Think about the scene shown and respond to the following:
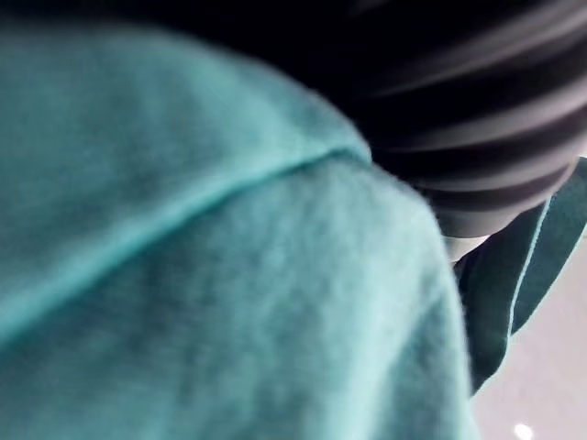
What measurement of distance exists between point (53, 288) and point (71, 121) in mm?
29

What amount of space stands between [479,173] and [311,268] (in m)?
0.07

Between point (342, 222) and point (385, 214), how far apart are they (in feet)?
0.05

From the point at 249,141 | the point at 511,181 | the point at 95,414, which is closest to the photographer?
the point at 95,414

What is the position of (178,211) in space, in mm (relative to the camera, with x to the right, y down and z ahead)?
(-24, -3, 54)

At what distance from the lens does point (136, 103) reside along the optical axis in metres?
0.05

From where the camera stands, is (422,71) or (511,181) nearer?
(422,71)

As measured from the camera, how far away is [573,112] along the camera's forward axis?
7.0 centimetres

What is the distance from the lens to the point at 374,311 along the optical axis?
62 millimetres

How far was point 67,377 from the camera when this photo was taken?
41 millimetres

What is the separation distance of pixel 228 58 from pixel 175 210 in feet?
0.14

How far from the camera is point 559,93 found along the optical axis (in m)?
0.07

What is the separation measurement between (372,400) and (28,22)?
0.10 meters

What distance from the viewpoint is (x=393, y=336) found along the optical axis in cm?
7.2

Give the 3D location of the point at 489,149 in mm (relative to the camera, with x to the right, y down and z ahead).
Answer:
(56, -23, 81)

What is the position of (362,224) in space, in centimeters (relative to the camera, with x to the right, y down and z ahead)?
(1.5, -0.1, 6.8)

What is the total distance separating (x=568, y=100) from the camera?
6.7cm

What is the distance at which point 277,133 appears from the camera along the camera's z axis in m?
0.07

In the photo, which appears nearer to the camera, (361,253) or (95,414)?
(95,414)

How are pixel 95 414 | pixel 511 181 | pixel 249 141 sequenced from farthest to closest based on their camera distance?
pixel 511 181
pixel 249 141
pixel 95 414

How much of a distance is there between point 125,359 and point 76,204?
0.03 m

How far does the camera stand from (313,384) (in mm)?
57

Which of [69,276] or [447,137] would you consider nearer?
[69,276]
